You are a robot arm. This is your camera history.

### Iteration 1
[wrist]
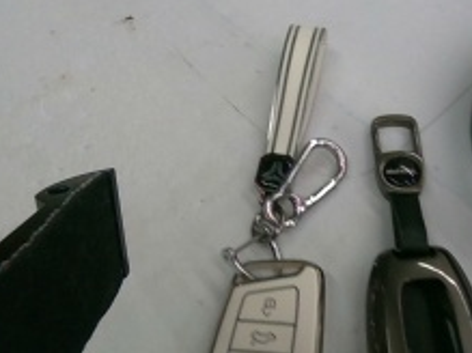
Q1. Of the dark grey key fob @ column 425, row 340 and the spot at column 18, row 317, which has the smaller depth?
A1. the spot at column 18, row 317

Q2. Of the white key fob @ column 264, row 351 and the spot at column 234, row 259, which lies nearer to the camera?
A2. the white key fob @ column 264, row 351

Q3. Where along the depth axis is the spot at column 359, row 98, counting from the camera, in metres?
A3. about 0.223 m


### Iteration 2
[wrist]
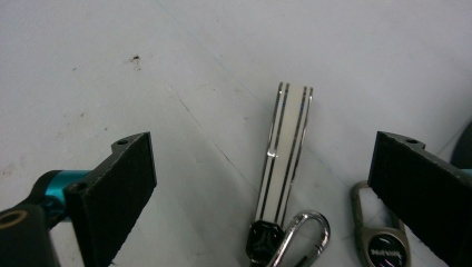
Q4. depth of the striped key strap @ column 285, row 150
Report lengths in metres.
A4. about 0.127 m

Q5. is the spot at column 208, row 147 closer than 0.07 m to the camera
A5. no

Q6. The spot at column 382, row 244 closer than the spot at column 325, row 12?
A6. yes

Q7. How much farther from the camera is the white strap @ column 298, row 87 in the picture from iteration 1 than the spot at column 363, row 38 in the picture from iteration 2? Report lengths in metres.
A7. 0.065 m

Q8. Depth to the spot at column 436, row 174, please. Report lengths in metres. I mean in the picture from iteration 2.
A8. about 0.067 m


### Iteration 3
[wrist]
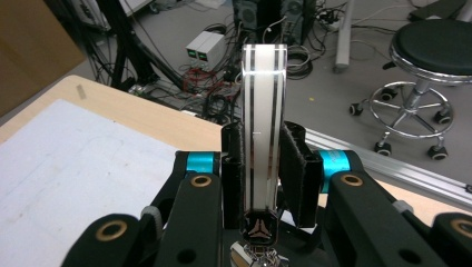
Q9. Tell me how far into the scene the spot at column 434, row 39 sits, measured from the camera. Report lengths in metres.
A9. about 0.824 m

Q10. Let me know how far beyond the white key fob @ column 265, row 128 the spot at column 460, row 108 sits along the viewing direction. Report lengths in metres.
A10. about 1.074 m

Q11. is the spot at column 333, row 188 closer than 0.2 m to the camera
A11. yes

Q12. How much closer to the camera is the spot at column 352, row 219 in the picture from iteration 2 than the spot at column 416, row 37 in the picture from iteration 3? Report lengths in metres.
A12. 0.724 m

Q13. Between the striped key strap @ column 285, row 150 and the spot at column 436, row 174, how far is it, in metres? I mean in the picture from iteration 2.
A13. about 0.068 m

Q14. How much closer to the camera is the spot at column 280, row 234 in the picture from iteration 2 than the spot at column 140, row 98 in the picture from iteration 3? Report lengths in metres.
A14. 0.434 m

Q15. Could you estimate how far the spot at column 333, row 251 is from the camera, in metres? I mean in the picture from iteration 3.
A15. about 0.067 m

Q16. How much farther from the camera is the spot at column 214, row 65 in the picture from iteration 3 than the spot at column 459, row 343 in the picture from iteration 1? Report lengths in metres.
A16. 1.383 m

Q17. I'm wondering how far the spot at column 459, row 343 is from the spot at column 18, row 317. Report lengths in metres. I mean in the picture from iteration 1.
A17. about 0.137 m

